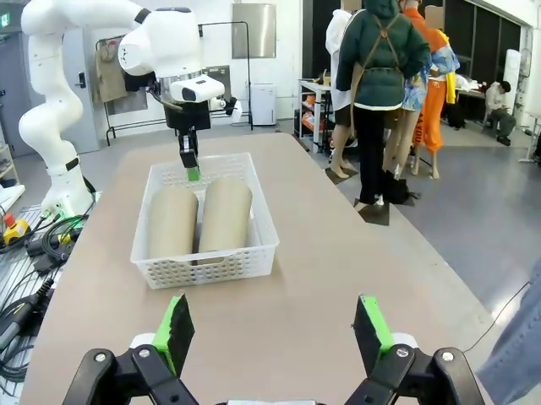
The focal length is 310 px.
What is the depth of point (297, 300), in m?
0.43
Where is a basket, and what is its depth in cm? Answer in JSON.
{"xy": [252, 261], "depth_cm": 44.1}
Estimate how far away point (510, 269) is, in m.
1.58
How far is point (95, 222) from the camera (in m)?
0.60
